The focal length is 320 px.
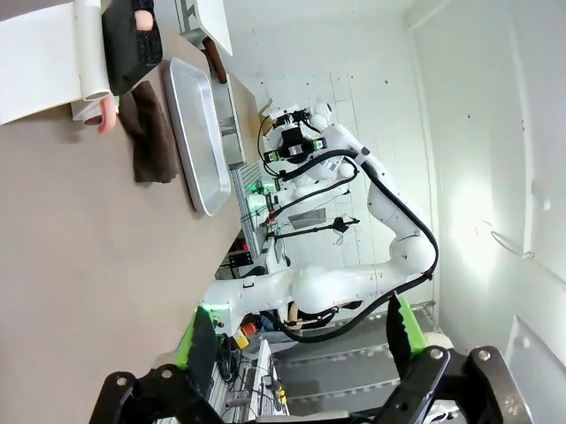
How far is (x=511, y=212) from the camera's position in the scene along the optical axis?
6.329ft

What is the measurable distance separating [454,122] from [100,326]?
2.982 m

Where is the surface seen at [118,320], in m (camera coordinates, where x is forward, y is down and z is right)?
(0.334, 0.110, -0.205)

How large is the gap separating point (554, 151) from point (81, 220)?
2.135 metres

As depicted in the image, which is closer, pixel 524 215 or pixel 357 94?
pixel 524 215

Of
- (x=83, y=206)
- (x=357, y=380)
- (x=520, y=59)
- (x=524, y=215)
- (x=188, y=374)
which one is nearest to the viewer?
(x=188, y=374)

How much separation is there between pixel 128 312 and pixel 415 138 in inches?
134.58

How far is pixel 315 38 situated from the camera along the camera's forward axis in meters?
3.085

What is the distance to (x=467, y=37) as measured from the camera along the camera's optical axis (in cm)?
190.2

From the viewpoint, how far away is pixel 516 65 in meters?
1.489

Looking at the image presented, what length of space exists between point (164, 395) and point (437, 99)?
3267mm

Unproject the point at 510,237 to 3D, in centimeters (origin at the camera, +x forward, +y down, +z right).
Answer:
(198.9, 6.6, 165.0)

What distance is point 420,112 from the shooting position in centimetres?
312.2

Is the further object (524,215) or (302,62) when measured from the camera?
(302,62)

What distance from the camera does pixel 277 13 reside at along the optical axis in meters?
2.980

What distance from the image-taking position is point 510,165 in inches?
72.51

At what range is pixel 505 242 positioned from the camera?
6.728 ft
